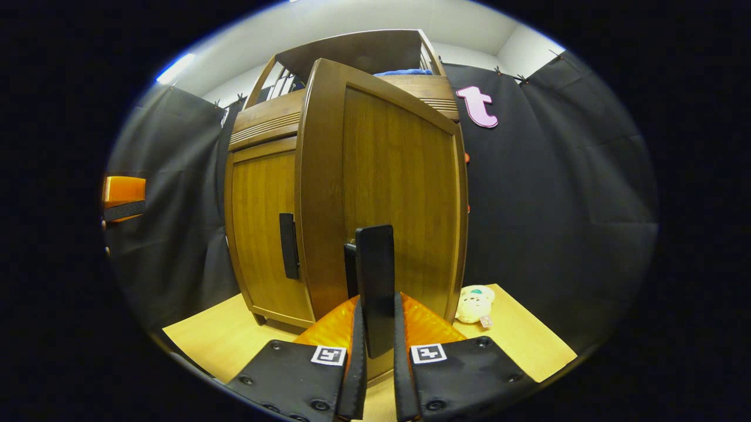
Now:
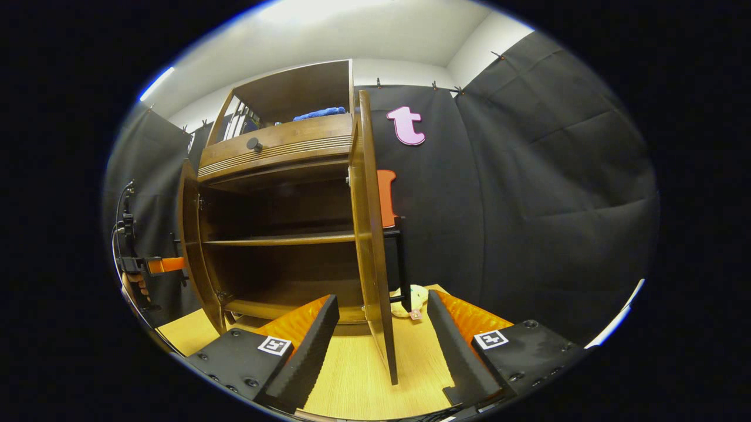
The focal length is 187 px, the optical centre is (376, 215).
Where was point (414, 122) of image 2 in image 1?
[485, 103]
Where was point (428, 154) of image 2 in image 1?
[501, 139]
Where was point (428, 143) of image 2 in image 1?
[501, 128]
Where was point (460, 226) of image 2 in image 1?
[530, 223]
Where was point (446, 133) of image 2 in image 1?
[518, 120]
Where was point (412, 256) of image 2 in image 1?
[477, 251]
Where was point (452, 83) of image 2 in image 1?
[510, 72]
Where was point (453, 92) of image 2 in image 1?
[517, 80]
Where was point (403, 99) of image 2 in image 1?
[470, 79]
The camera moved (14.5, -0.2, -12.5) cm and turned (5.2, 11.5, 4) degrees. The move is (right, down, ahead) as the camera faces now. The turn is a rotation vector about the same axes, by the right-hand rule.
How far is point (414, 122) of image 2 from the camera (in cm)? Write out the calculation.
Same point in image 1: (485, 103)
Lens distortion: too large to triangulate
Estimated depth ≈ 95.2 cm
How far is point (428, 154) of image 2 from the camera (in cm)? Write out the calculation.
Same point in image 1: (501, 139)
Lens distortion: too large to triangulate
Estimated depth ≈ 95.0 cm
